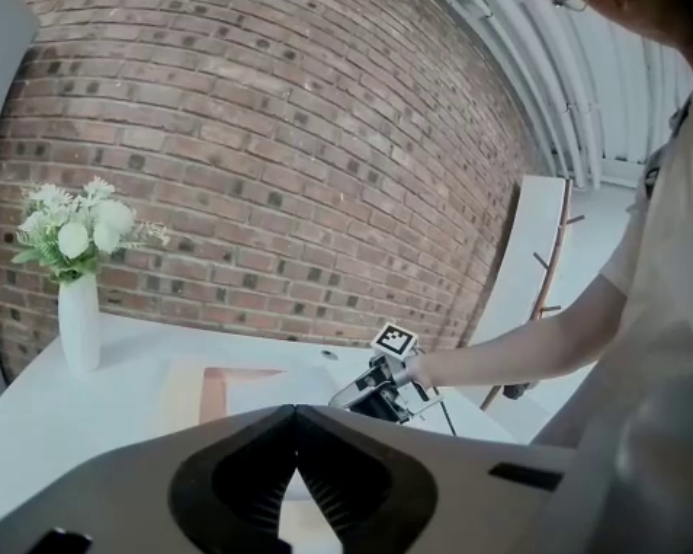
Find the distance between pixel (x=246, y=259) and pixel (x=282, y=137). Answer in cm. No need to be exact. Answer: Roughly 35 cm.
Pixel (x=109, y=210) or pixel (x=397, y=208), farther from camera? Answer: Pixel (x=397, y=208).
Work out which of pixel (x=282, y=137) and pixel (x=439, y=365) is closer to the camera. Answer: Pixel (x=439, y=365).
